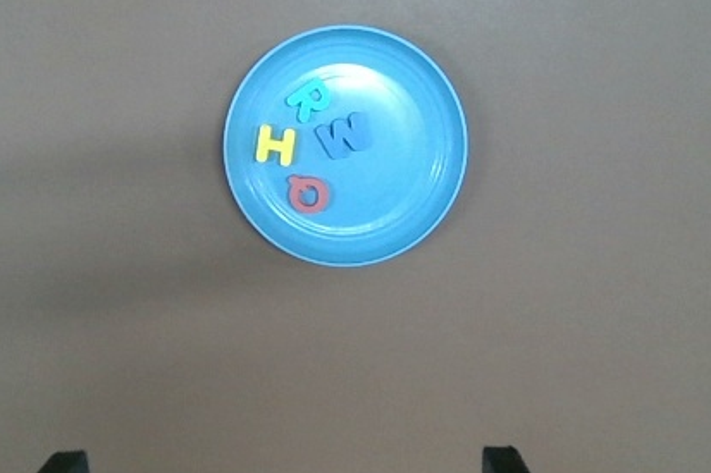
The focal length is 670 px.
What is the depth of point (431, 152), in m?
0.55
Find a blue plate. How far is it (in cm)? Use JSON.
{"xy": [346, 122], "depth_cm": 54.9}
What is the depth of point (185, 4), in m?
0.53
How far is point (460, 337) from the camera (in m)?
0.60
